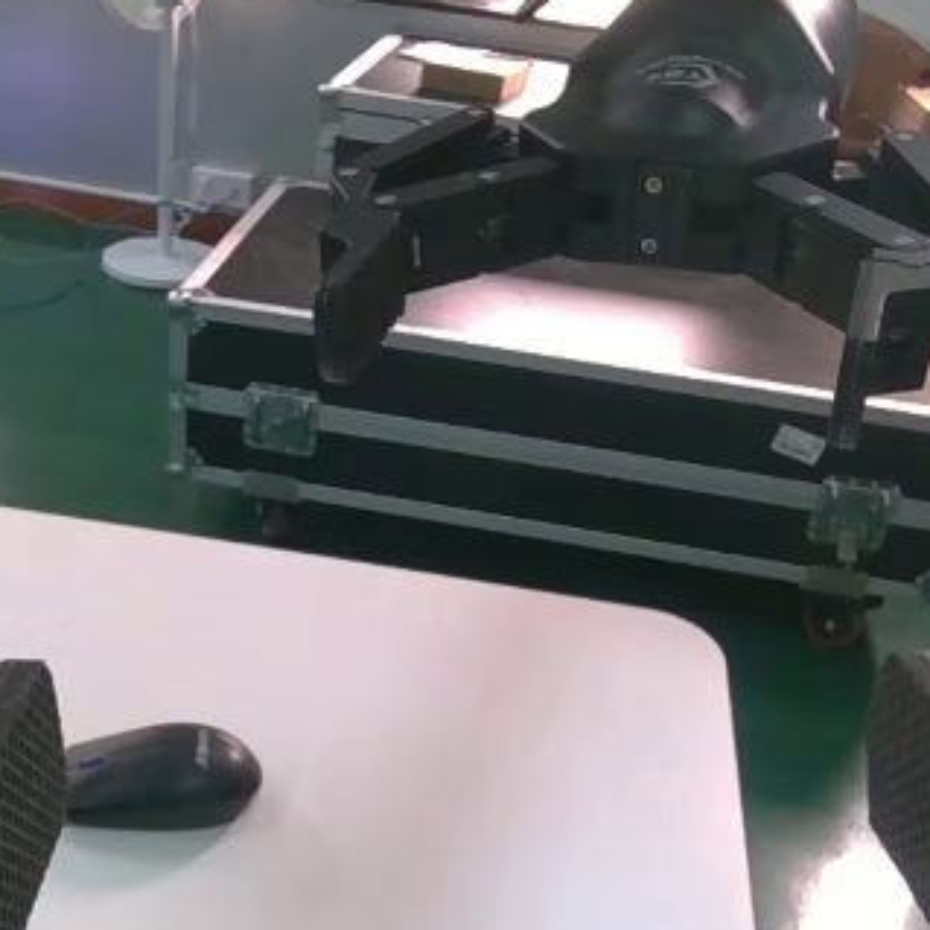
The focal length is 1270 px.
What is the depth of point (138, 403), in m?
2.68
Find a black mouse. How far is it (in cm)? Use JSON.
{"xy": [158, 776], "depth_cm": 64.1}
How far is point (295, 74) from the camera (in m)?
3.15
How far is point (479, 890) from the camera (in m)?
0.63
